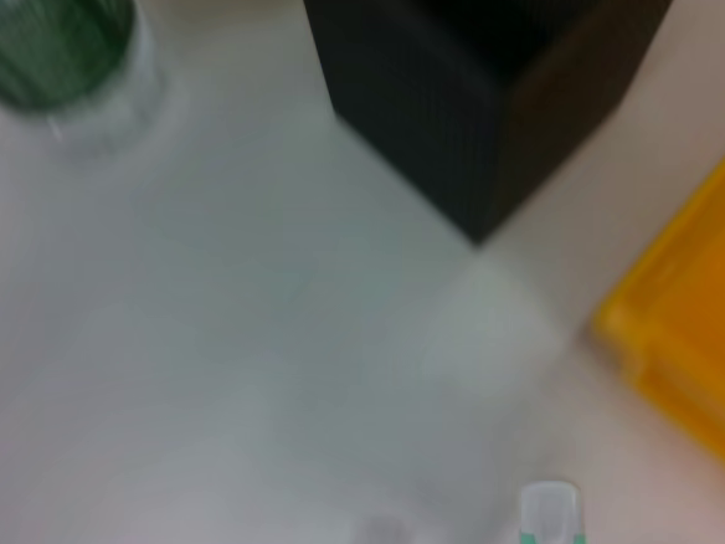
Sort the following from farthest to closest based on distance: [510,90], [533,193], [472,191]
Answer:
[533,193], [472,191], [510,90]

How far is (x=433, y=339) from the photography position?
23.9 centimetres

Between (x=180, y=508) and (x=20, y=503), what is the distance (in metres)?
0.052

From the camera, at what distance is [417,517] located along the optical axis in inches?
8.99

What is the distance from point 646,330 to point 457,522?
0.087 meters

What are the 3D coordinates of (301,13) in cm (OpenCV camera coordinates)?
(-2.2, -9.1, 26.6)

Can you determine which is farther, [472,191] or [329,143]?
[329,143]

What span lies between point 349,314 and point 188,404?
5.9 cm

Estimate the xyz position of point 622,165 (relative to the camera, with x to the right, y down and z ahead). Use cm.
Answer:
(8.4, -3.4, 24.4)

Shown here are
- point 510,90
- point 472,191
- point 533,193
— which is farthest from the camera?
point 533,193

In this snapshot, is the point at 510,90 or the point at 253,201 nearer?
the point at 510,90

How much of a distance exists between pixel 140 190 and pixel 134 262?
0.99 inches

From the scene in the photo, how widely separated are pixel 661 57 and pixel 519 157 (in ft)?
0.290

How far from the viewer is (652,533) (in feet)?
0.726

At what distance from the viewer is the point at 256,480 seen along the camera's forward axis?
0.235 m

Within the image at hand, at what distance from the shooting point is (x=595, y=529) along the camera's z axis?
0.223m

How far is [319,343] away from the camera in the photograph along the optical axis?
0.242 m

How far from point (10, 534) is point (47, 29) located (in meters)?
0.155

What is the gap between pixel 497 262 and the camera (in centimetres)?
24.2

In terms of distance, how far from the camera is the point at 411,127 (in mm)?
213

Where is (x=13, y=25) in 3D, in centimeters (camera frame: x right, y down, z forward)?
(-9.6, -6.8, 20.9)

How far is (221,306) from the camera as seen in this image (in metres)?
0.248

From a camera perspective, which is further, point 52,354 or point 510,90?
point 52,354
